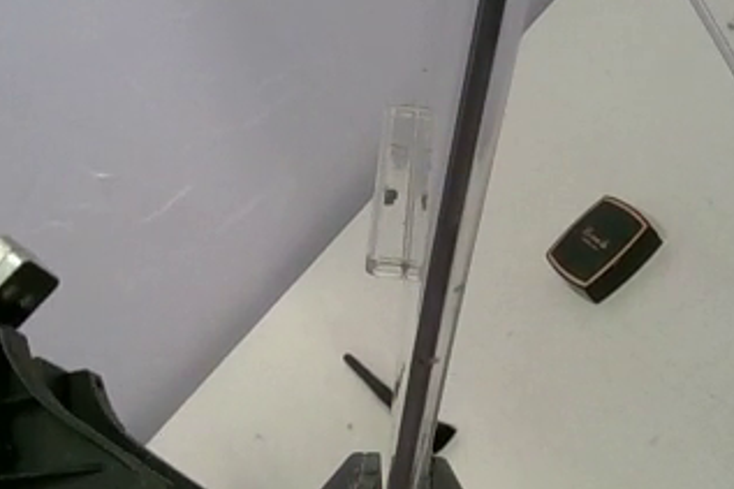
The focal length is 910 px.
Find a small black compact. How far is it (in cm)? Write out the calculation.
Position in the image: (605, 249)
Endpoints: (570, 282), (641, 212)
Size in pixels = sqrt((641 - 570)**2 + (282 - 212)**2) = 100 px
Actual size ~ 6.6 cm
Distance = focal length * actual size / size in pixels = 910 * 6.6 / 100 = 60.1 cm
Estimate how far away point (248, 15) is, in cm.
82.1
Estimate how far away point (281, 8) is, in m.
0.832
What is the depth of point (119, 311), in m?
0.891
